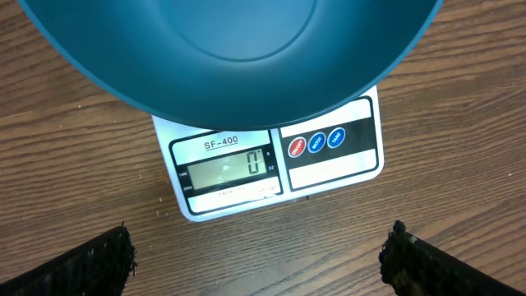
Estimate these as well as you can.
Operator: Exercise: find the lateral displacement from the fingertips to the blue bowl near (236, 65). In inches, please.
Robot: Roughly 0.7 inches left.
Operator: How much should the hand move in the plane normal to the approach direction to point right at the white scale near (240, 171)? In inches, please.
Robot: It's 0.6 inches left and 1.0 inches down.
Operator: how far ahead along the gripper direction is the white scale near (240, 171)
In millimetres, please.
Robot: 90 millimetres in the pointing direction.
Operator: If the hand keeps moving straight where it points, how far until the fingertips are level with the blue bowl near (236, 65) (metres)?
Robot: Something like 0.107 metres.
